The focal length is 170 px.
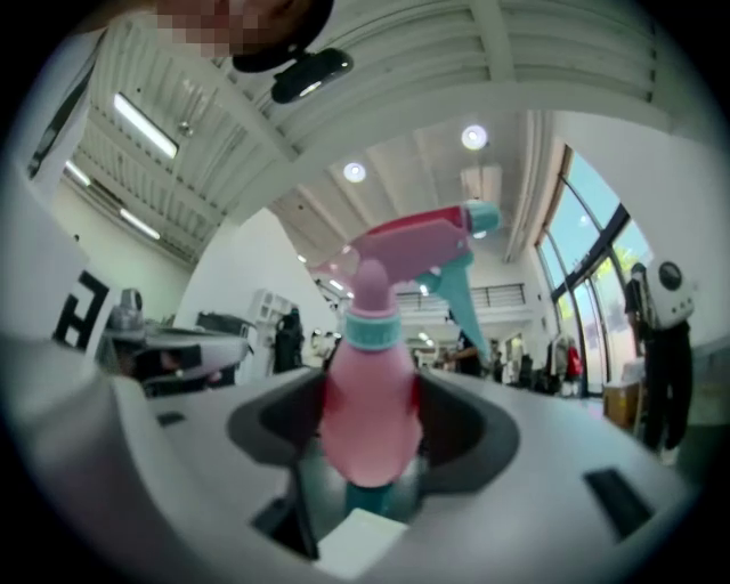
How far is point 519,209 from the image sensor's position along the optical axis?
3.54m

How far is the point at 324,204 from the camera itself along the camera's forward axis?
656.4cm

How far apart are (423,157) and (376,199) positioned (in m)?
2.35

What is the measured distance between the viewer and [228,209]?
2.18 metres

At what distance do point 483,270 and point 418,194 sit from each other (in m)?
3.67

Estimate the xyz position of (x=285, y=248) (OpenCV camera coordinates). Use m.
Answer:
(-2.167, -1.023, 4.114)

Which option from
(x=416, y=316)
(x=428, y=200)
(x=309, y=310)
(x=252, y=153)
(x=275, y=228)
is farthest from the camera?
(x=416, y=316)

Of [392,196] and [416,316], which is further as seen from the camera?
[416,316]

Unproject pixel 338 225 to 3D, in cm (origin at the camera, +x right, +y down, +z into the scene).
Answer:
(-142.6, -284.0, 747.0)

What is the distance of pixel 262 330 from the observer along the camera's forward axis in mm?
3217

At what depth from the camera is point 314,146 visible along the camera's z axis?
1.23 metres

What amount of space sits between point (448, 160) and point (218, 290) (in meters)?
6.26

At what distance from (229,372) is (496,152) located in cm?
683.5

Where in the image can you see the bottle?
(367, 399)

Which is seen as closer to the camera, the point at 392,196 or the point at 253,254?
the point at 253,254

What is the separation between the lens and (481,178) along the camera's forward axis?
3.50m

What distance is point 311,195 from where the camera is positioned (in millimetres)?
6116

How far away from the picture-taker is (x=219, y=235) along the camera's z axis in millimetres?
2278
